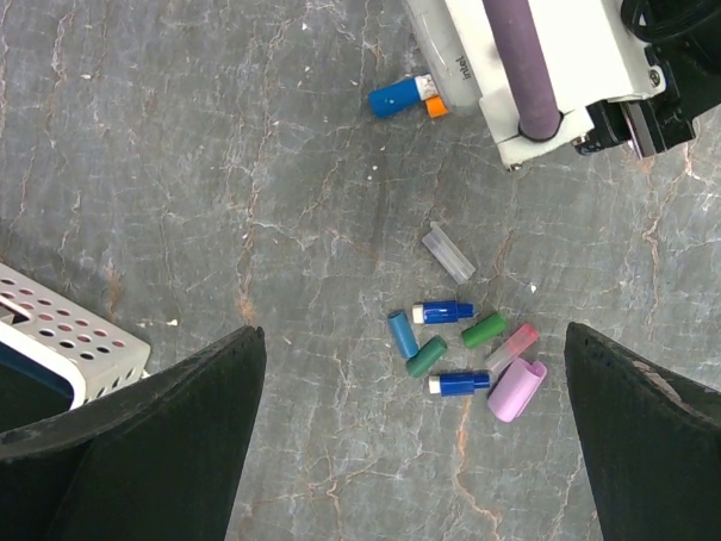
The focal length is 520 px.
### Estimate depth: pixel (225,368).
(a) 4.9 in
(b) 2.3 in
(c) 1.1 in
a

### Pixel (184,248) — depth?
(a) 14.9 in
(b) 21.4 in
a

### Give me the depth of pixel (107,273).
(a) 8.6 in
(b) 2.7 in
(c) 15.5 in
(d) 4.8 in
c

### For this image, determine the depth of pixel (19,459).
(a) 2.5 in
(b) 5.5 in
a

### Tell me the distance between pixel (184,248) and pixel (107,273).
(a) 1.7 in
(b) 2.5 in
b

